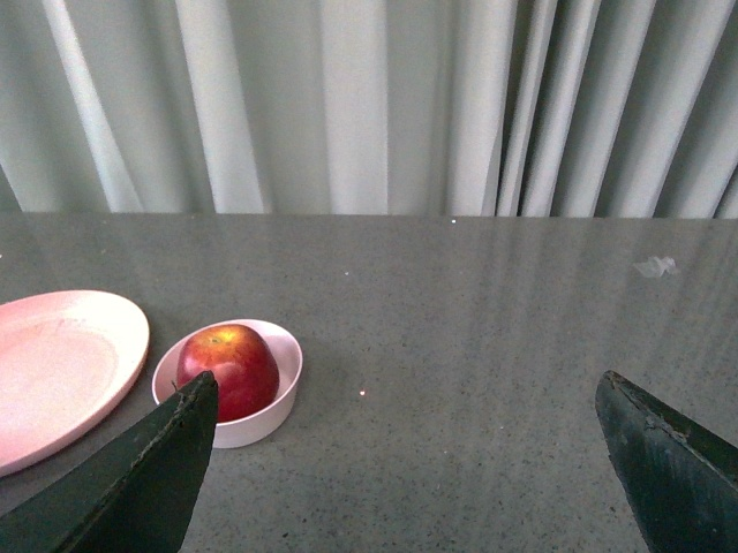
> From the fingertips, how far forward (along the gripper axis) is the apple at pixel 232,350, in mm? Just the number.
199
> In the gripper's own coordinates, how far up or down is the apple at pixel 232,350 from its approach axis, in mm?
down: 150
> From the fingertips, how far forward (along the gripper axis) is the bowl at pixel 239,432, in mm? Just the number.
160
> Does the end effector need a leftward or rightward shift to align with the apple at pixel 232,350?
left
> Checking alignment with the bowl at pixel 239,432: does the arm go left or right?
left
